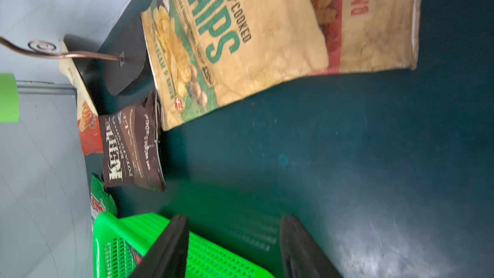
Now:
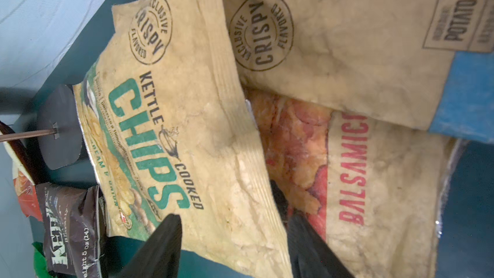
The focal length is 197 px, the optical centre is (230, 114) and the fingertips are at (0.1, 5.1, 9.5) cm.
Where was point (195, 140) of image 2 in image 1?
out of view
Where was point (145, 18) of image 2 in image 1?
out of view
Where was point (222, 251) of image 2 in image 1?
[264, 66]
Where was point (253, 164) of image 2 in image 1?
out of view
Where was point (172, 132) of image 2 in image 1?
out of view
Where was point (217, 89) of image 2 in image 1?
out of view
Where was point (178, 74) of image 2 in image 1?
out of view
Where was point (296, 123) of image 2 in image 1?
out of view
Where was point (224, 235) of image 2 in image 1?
[266, 47]
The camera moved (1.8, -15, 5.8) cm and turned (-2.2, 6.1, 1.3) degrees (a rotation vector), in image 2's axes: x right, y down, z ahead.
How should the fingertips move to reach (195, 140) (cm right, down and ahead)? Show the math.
Same point in image 1: out of view, so can't triangulate
Depth: about 13.0 cm
Right of the camera = (x - centre x) * depth / focal length = (195 - 230) * 13.0 / 197 = -2.3 cm
Down from the camera = (y - centre y) * depth / focal length = (140 - 114) * 13.0 / 197 = 1.7 cm
Offset = (right, down, depth) - fingertips = (-2.3, 1.7, 13.0) - (0.1, 5.1, 9.5) = (-2.4, -3.4, 3.5) cm
Between the fingers? no
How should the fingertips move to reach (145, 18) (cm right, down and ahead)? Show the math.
Same point in image 1: out of view, so can't triangulate
Depth: about 13.3 cm
Right of the camera: about -5.7 cm
Down from the camera: about -6.0 cm
Offset = (right, down, depth) - fingertips = (-5.7, -6.0, 13.3) - (0.1, 5.1, 9.5) = (-5.8, -11.1, 3.8) cm
Between the fingers? no
